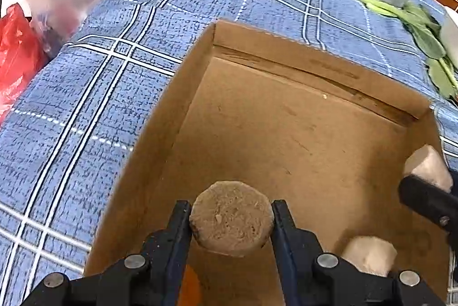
In standard pixel coordinates, does the pale chunk have a smaller x-coordinate than the round brown fruit at [231, 223]? Answer: no
With pixel x growing to the right, is the x of the pale chunk minus the x of the round brown fruit at [231, 223] negative or positive? Answer: positive
If only the right half of the picture were blacked out, would the cardboard tray at [160, 111] be mostly blacked out too? Answer: no
